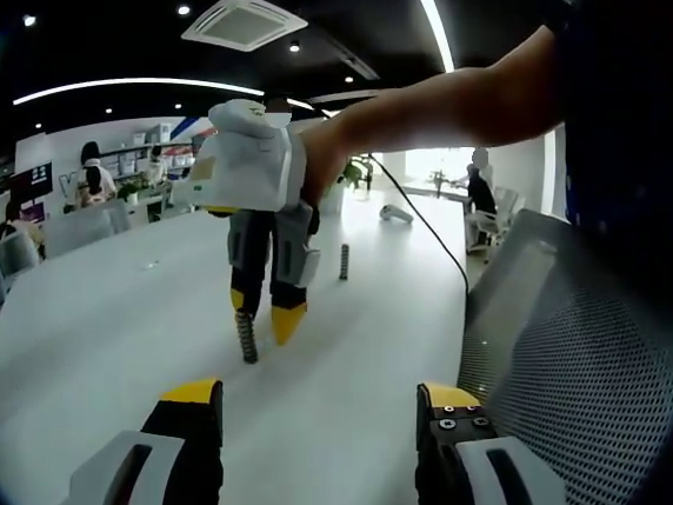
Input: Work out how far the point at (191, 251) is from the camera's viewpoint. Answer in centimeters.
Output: 53.5 centimeters
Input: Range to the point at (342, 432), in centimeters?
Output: 14.9 centimeters
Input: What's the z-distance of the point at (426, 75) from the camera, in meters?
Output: 3.787 meters
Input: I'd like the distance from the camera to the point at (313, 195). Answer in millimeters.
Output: 199 millimeters
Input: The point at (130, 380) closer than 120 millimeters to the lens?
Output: nope
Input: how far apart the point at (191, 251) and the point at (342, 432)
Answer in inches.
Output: 21.5 inches
